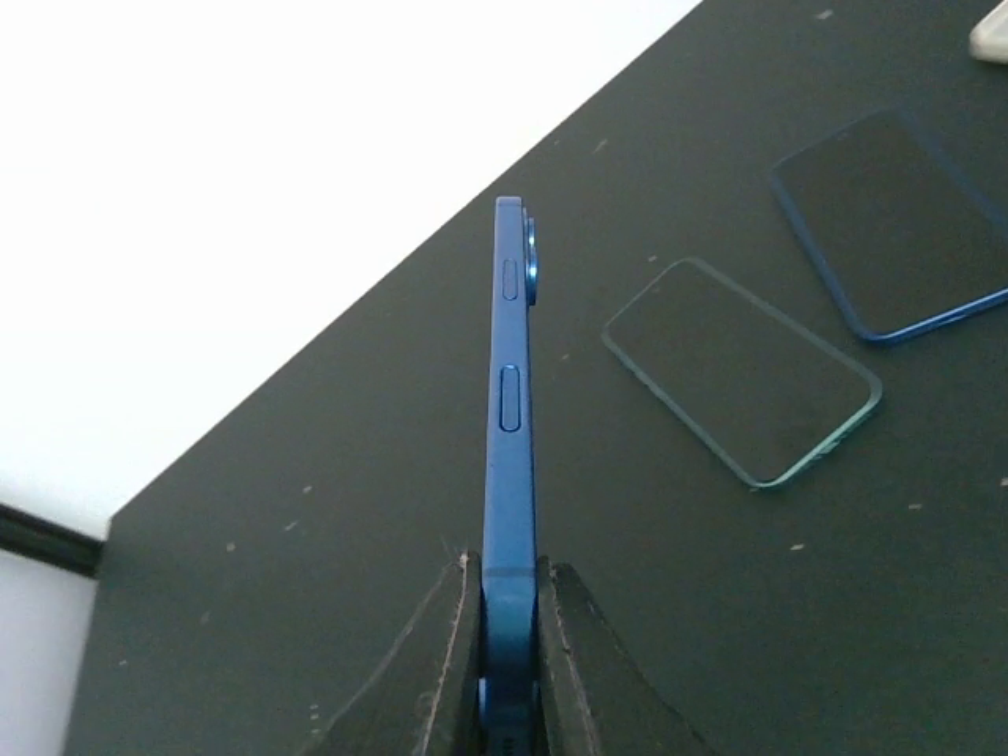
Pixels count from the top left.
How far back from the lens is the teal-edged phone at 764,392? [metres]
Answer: 0.294
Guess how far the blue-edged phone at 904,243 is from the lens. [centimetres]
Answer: 29.4
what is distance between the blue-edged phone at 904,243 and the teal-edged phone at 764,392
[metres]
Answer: 0.099
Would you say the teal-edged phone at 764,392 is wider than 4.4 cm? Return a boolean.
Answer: True
